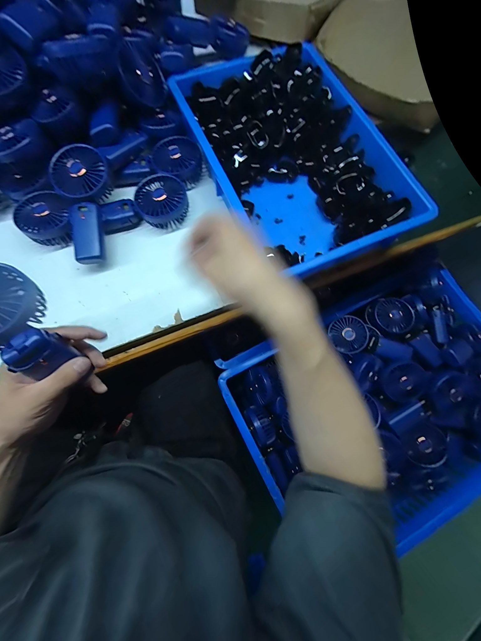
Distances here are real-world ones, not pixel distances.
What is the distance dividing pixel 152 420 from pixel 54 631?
1.032 feet

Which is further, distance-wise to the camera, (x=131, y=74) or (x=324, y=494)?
(x=131, y=74)

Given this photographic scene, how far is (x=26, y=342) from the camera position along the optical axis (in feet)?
0.777

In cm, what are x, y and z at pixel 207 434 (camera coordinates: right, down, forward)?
(-6.3, 21.7, 47.5)

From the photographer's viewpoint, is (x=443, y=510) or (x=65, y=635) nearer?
(x=65, y=635)

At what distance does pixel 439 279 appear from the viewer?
0.599 meters

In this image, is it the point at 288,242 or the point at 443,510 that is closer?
the point at 288,242

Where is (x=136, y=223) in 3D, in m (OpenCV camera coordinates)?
(-0.183, -0.171, 0.442)

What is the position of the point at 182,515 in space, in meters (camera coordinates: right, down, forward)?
(-0.061, 0.206, 0.265)

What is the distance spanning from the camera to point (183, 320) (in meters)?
0.400

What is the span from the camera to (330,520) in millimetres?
203

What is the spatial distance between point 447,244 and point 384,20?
37.03 inches

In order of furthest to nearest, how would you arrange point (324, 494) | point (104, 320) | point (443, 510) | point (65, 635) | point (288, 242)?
point (443, 510) > point (288, 242) > point (104, 320) > point (324, 494) > point (65, 635)

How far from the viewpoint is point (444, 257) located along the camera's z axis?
126.4 centimetres

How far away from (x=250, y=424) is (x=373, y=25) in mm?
1034

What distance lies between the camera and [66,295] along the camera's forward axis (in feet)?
1.344

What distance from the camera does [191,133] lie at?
17.68 inches

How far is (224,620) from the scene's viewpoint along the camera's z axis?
165 mm

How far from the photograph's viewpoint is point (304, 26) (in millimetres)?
540

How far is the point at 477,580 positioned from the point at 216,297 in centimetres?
79.9

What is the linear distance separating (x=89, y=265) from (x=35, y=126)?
0.226 metres

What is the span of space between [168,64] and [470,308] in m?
0.871

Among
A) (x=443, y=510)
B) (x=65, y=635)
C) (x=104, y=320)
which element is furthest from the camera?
(x=443, y=510)
